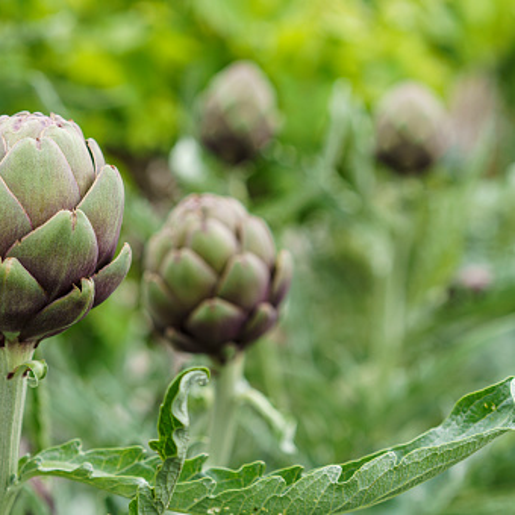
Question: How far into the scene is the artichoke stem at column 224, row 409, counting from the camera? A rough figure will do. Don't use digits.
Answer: Thirty-two inches.

